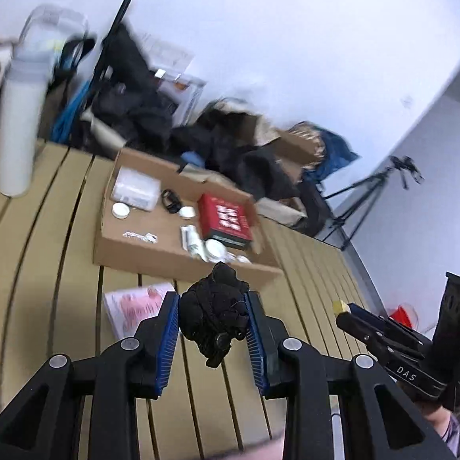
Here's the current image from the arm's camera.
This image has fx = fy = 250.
Hit the tall white tumbler from its left side, as seen in the image: would it move toward the picture's middle?
Yes.

Is more or less of the tall white tumbler found on the photo's left half than on its right half?
More.

